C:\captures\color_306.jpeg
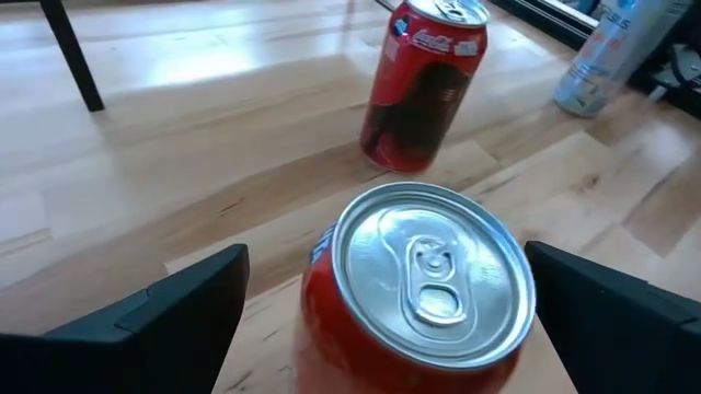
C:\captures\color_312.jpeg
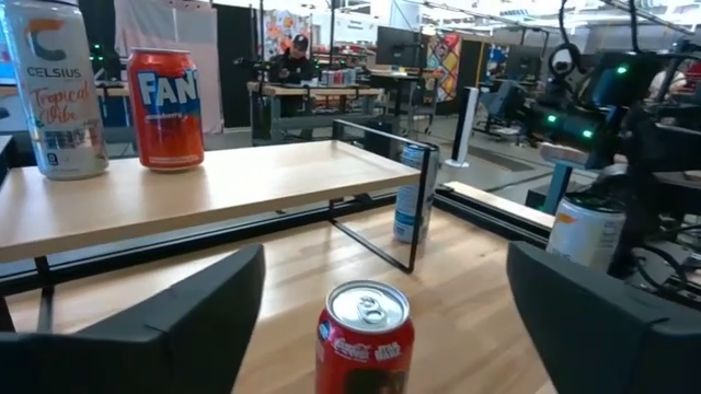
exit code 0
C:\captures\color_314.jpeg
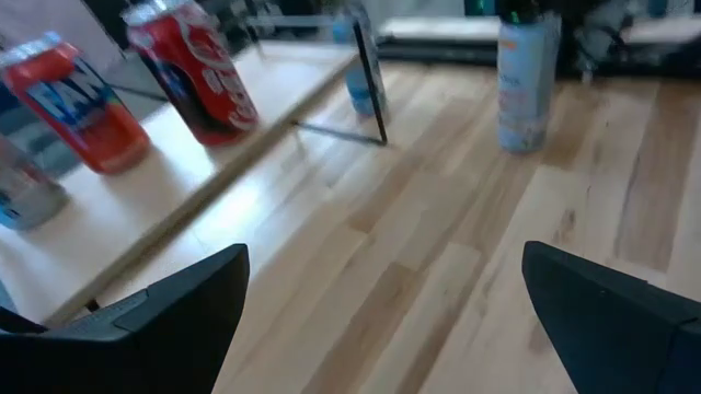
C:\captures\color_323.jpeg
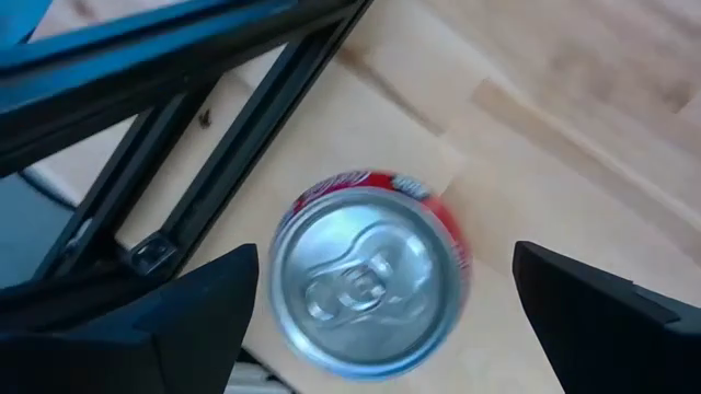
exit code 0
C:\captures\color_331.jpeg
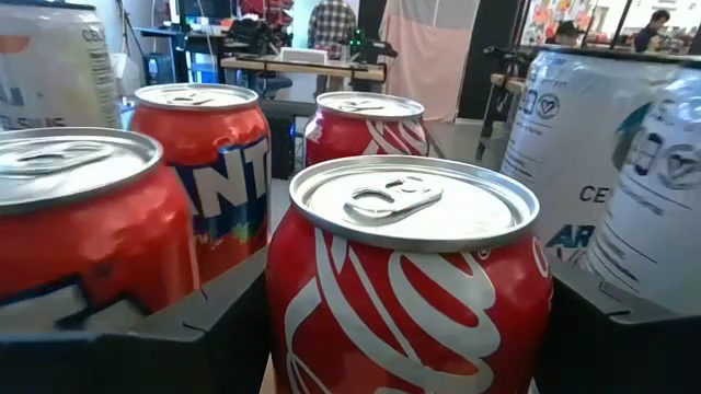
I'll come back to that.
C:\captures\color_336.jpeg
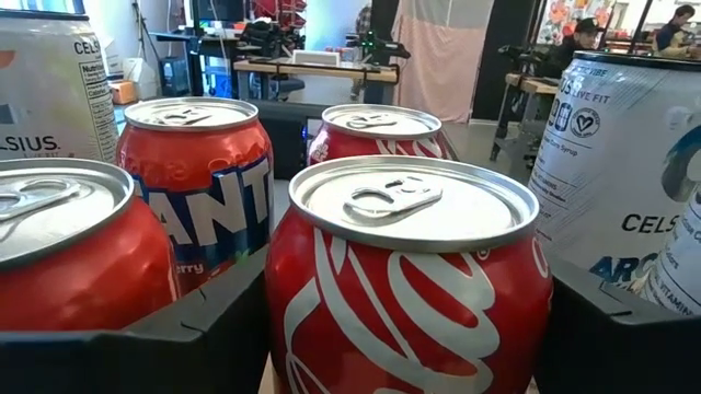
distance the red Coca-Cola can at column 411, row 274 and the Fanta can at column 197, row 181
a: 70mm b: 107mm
b

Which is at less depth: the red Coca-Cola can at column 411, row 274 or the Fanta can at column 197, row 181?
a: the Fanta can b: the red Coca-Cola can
b

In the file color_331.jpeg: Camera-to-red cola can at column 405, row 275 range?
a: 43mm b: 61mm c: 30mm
b

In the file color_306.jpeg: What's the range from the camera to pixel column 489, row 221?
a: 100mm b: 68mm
a

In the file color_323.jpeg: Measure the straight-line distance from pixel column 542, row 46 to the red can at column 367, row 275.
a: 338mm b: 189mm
b

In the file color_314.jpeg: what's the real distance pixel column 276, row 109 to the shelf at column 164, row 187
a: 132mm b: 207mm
a

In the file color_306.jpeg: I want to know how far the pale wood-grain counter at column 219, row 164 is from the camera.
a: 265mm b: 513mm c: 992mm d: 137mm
a

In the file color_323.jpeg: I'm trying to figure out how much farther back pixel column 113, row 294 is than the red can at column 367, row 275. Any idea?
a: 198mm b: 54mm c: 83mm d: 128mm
c

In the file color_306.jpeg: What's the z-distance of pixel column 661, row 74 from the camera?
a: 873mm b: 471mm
b

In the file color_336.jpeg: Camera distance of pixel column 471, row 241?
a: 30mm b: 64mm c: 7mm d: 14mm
b

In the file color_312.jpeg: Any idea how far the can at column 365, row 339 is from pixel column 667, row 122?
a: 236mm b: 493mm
b

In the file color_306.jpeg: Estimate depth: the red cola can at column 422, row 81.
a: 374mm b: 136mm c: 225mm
c

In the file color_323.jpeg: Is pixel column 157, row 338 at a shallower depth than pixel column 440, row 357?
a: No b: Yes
b

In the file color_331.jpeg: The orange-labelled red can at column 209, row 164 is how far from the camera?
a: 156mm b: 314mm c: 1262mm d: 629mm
a

